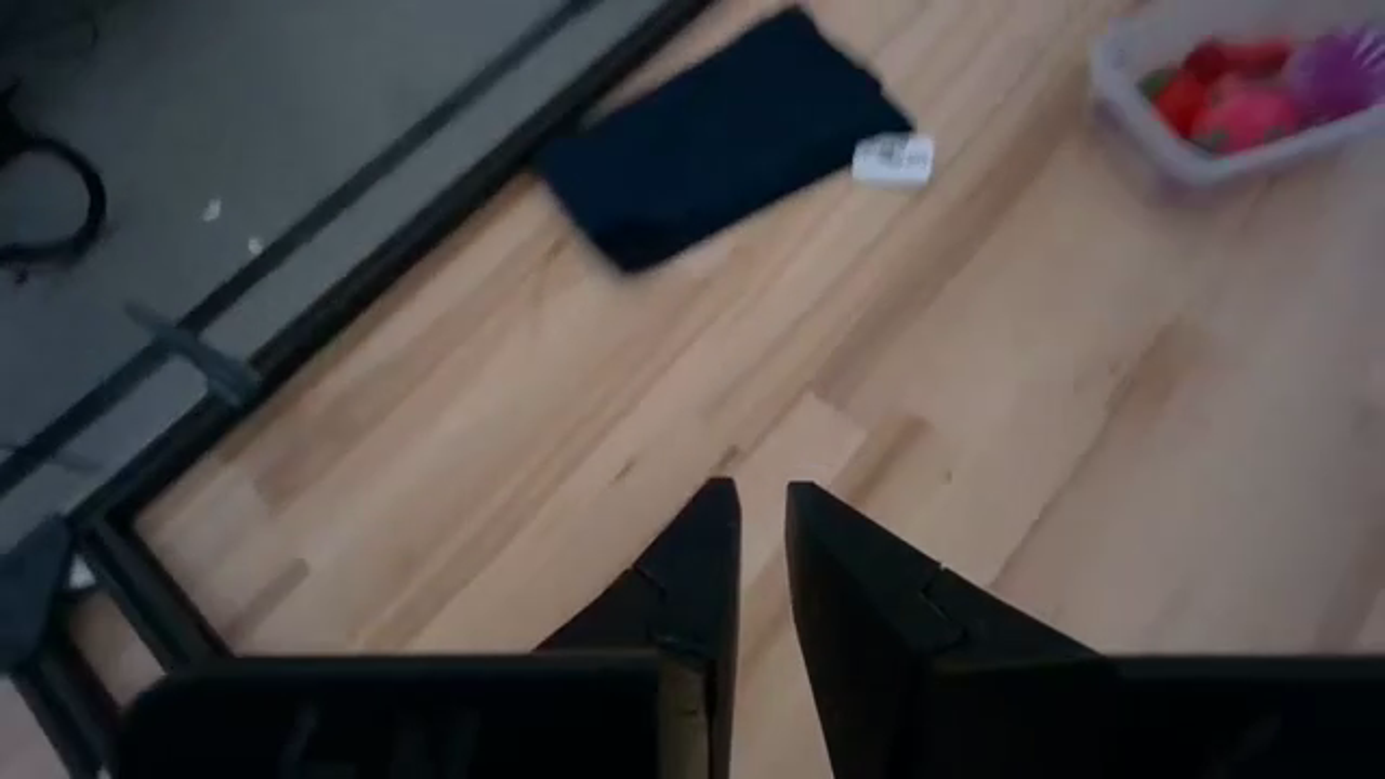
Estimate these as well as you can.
distance from the white tag seen at <892, 163> to the navy cloth seen at <758, 122> is roughly 94 mm
Based on the photo, the length of the navy cloth seen at <758, 122> is estimated at 222 mm.
